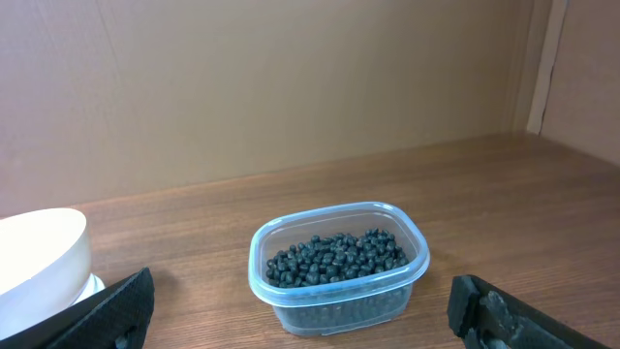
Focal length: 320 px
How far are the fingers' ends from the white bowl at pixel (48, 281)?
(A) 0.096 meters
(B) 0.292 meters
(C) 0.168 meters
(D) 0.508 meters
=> B
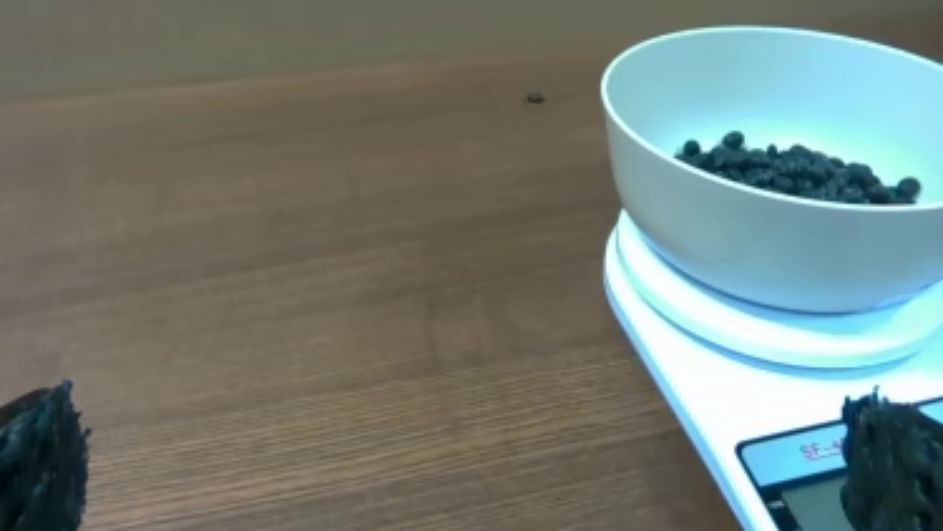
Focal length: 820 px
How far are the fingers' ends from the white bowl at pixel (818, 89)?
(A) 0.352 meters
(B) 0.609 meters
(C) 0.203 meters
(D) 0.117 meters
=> A
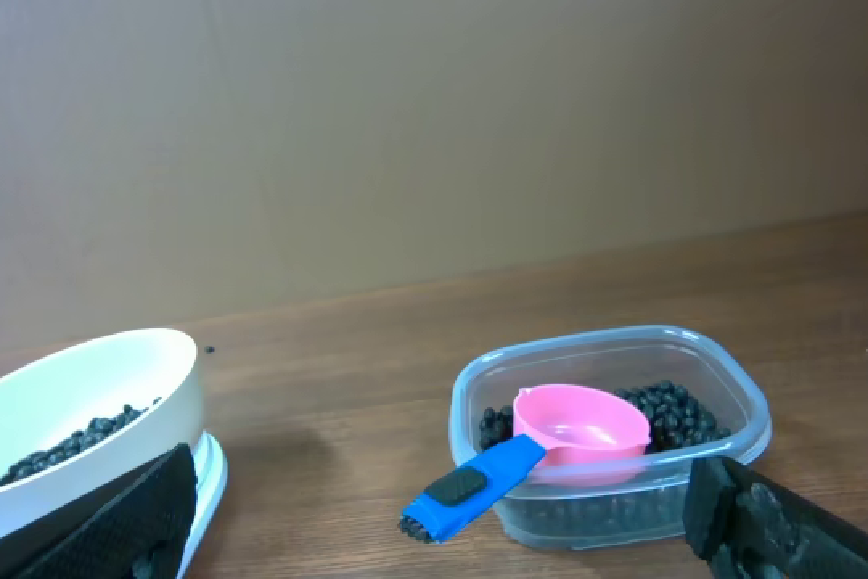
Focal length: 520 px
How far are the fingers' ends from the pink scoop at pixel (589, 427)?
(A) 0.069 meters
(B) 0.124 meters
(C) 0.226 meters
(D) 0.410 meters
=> C
